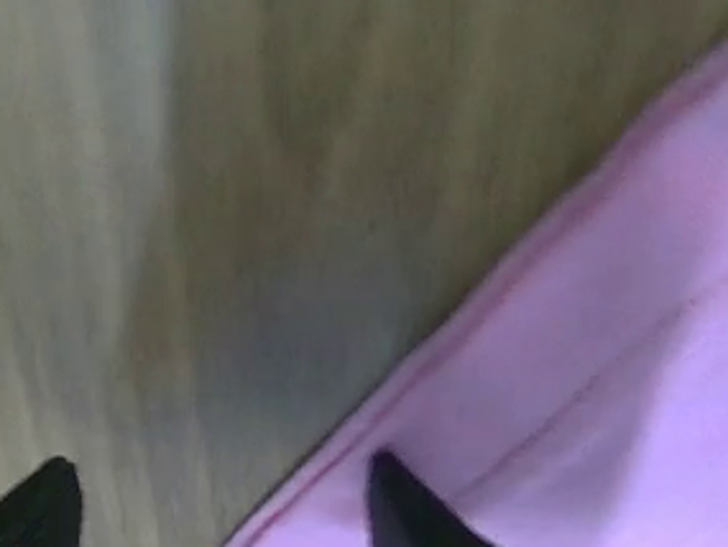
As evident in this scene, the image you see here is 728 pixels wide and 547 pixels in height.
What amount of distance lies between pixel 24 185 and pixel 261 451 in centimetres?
5.2

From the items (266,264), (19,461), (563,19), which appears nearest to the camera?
(563,19)

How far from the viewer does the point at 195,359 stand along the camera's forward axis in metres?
0.140

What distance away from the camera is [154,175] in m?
0.122

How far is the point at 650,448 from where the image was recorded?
13.4cm

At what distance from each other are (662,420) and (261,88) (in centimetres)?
6.5

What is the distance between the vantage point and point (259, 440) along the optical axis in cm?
14.8

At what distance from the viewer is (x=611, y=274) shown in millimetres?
119

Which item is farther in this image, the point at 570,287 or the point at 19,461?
the point at 19,461

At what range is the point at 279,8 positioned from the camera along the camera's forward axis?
0.349 feet

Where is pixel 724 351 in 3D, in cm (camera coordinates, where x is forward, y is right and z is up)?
(12.3, 4.2, -0.9)

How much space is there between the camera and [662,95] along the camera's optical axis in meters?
0.106

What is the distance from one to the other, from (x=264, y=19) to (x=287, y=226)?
0.026 meters

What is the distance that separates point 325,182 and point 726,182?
1.68 inches

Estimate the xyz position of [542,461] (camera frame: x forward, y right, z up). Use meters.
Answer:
(0.139, 0.024, -0.026)

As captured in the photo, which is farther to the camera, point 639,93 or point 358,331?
point 358,331

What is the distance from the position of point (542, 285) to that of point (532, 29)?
3.1 cm

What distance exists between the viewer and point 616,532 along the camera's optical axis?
0.475 feet

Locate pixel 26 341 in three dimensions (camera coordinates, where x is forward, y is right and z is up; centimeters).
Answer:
(14.4, -5.0, -1.0)

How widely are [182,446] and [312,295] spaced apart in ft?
0.128

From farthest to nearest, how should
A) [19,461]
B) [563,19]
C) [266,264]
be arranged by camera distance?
[19,461], [266,264], [563,19]

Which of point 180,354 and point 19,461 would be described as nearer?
point 180,354

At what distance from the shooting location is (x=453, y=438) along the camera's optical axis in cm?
13.9
